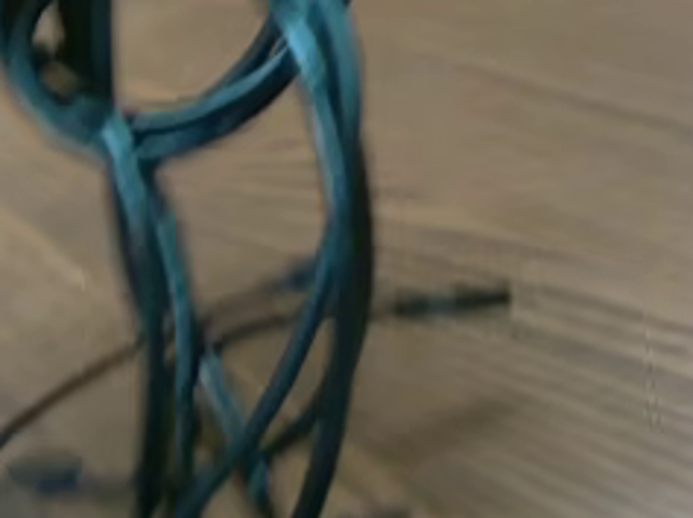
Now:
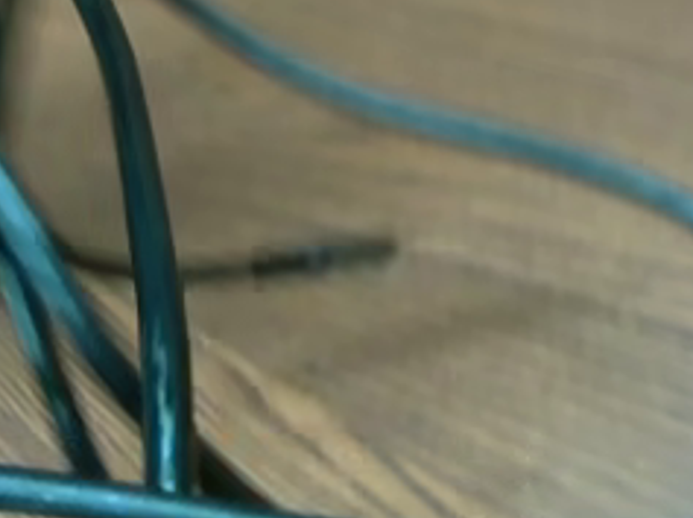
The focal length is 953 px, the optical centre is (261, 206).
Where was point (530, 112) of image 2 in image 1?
[576, 178]
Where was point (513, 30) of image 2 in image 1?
[560, 98]
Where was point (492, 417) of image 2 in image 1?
[539, 470]
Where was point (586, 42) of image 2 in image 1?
[631, 112]
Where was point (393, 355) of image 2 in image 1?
[442, 407]
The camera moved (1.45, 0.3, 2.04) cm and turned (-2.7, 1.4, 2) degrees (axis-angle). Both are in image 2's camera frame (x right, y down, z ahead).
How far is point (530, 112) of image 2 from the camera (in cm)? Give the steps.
Same point in image 1: (576, 178)
Lens distortion: small
Corrected for the turn = (576, 178) rotated by (2.7, -1.4, -2) degrees = (549, 123)
Shift in x = 549 - 530 = 19 px
Pixels from centre = 549 - 261 = 288 px
Depth = (focal length × move right - pixels from centre × move ahead) / shift = (953 × 1.45 - 288 × 2.04) / 19 = (1381.85 - 587.52) / 19 = 794.33 / 19 = 41.8 cm
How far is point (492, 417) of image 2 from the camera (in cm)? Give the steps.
Same point in image 1: (539, 470)
Lens distortion: small
Corrected for the turn = (539, 470) rotated by (2.7, -1.4, -2) degrees = (519, 411)
Shift in x = 519 - 492 = 27 px
Pixels from centre = 519 - 261 = 258 px
Depth = (focal length × move right - pixels from centre × move ahead) / shift = (953 × 1.45 - 258 × 2.04) / 27 = (1381.85 - 526.32) / 27 = 855.53 / 27 = 31.7 cm
